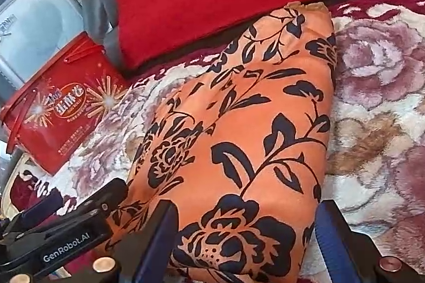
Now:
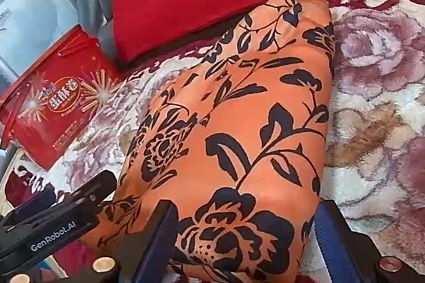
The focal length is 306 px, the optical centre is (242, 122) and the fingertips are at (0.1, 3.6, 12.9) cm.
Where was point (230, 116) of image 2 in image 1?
[235, 125]
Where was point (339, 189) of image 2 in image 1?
[340, 196]
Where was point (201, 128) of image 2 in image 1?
[206, 136]
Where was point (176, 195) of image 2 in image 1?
[182, 201]
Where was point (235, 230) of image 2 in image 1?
[239, 235]
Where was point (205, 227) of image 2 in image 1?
[211, 232]
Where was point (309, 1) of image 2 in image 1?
[311, 12]
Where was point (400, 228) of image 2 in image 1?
[397, 233]
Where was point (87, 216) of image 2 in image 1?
[99, 227]
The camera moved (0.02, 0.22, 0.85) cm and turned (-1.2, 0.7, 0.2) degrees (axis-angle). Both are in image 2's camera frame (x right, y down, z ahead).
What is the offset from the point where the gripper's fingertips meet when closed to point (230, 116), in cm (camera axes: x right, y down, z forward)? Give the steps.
Match in image 1: (235, 125)
Lens distortion: small
Without the rotation = (235, 125) rotated by (1.2, -0.7, -0.2) degrees = (231, 119)
Parallax in y = 119 - 116 = 3 px, too small to triangulate
Depth: about 21.3 cm
Right of the camera = (x - centre x) * depth / focal length = (230 - 242) * 21.3 / 306 = -0.8 cm
Down from the camera = (y - centre y) * depth / focal length = (116 - 122) * 21.3 / 306 = -0.4 cm
From the fingertips = (right, down, depth) - fingertips = (-0.8, -0.4, 21.3) - (0.1, 3.6, 12.9) = (-0.9, -4.0, 8.4) cm
Between the fingers? no
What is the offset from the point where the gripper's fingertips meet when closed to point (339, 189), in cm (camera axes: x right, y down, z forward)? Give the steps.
Match in image 1: (340, 196)
Lens distortion: small
Without the rotation = (340, 196) rotated by (1.2, -0.7, -0.2) degrees = (336, 189)
Parallax in x = 336 - 339 = -3 px, too small to triangulate
Depth: about 19.3 cm
Right of the camera: about 6.5 cm
Down from the camera: about 4.4 cm
From the fingertips = (right, down, depth) - fingertips = (6.5, 4.4, 19.3) - (0.1, 3.6, 12.9) = (6.4, 0.8, 6.4) cm
Between the fingers? no
